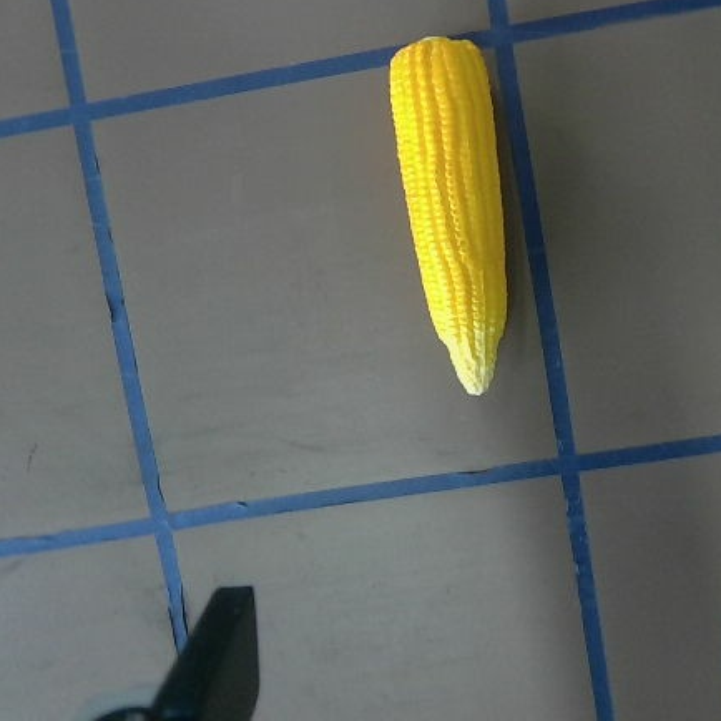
<question>How much should the claw move across and up or down to aim at the corn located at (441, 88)?</question>
<answer>Approximately 0.5 centimeters to the left and 14.9 centimeters up.</answer>
<question>What is the forward (approach-axis) distance from the jaw tips to the corn?</question>
<answer>Roughly 23.1 centimeters ahead of the tips.</answer>
